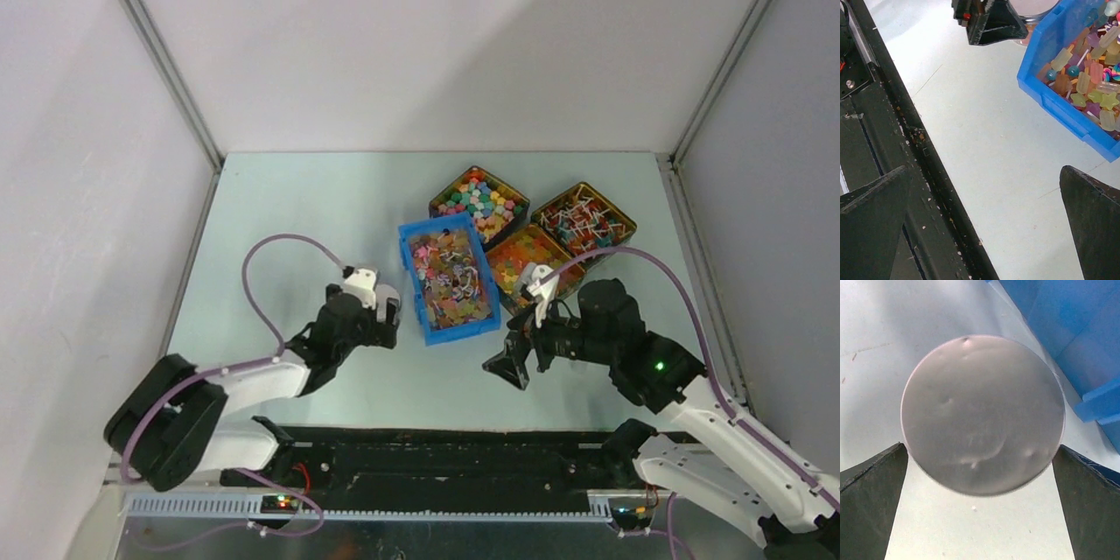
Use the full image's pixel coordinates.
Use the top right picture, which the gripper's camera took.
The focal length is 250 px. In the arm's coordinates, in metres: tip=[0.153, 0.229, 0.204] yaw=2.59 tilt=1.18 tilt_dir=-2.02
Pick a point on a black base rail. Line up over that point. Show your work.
Black base rail: pixel (911, 152)
Where the gripper would land: (1020, 194)
Error right in the image ≈ -0.162 m
Error up in the image ≈ 0.065 m
Image right, in the arm's axes = (cos(yaw), sin(yaw)) = (cos(2.59), sin(2.59)) = (-0.852, 0.524)
Image up, in the arm's axes = (-sin(yaw), cos(yaw)) = (-0.524, -0.852)
Move = error right * image right + error up * image up = -0.162 * (-0.852, 0.524) + 0.065 * (-0.524, -0.852) = (0.104, -0.140) m
Goal = tip + move = (0.153, 0.229) + (0.104, -0.140) = (0.257, 0.089) m
Distance to move = sqrt(0.104^2 + (-0.140)^2) = 0.174 m
Lined up already (within 0.02 m)? 0.174 >= 0.02, so no
